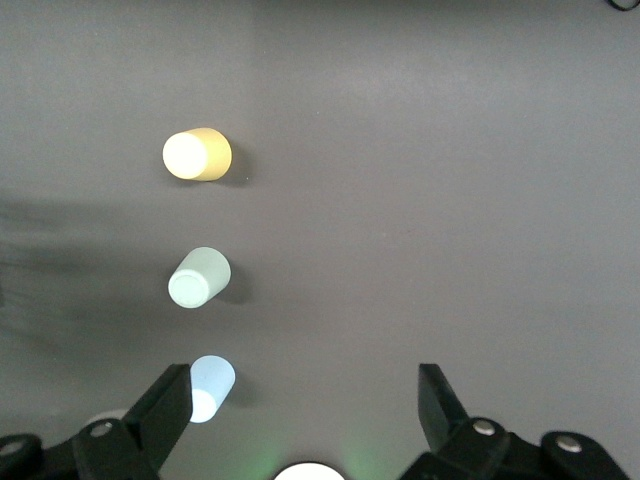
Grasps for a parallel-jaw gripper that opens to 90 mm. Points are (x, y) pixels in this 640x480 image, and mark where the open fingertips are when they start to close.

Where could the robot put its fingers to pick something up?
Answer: [[193, 124], [201, 187]]

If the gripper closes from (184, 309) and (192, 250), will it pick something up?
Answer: Yes

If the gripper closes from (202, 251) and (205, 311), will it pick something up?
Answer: Yes

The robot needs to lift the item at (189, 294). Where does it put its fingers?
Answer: [[174, 261], [219, 299]]

